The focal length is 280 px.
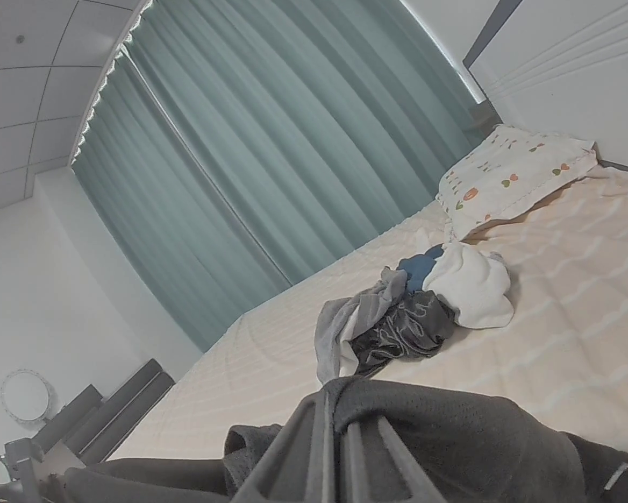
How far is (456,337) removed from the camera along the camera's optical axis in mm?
429

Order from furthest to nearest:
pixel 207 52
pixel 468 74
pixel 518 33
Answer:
1. pixel 207 52
2. pixel 468 74
3. pixel 518 33

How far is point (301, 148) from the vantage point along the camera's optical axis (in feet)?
5.623

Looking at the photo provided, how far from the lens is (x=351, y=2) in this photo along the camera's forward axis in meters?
1.261

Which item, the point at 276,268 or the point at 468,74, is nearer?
the point at 468,74

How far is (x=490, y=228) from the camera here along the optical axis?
0.616m

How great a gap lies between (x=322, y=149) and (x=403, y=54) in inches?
29.08

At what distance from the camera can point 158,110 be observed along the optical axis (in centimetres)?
193.9

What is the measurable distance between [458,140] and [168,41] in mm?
2181

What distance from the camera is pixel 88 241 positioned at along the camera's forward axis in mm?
2526

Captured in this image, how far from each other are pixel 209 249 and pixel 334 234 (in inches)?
44.59

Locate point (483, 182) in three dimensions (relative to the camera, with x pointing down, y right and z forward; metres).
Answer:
(-0.184, 0.453, 0.659)

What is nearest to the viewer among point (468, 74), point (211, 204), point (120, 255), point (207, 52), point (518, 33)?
point (518, 33)

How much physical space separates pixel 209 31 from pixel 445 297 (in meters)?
2.177

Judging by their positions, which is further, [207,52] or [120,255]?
[120,255]

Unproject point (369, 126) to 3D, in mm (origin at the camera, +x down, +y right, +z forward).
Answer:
(-730, 319, 1530)

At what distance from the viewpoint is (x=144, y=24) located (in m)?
1.674

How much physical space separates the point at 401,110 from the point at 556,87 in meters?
1.083

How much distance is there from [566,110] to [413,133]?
3.491 feet

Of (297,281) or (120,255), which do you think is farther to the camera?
(120,255)

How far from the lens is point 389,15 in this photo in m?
1.235

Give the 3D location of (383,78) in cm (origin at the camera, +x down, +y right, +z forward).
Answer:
(-97.8, 38.4, 139.7)

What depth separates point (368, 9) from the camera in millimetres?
1253
